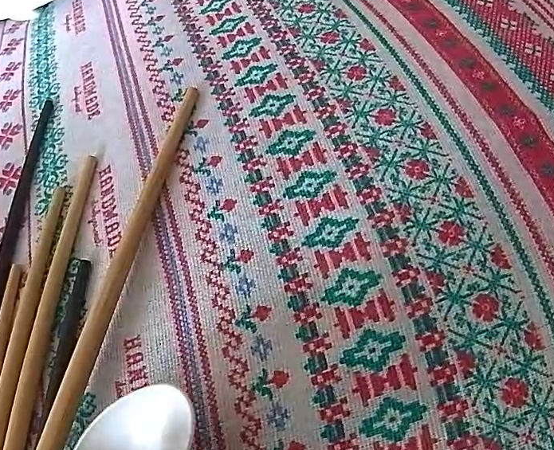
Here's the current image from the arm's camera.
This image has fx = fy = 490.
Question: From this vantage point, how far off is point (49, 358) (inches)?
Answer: 6

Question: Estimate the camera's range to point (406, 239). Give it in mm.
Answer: 129

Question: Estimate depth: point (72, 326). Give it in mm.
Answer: 146

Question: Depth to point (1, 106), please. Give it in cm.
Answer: 22

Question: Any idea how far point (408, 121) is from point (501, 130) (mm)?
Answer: 29

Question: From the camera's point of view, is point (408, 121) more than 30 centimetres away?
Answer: no

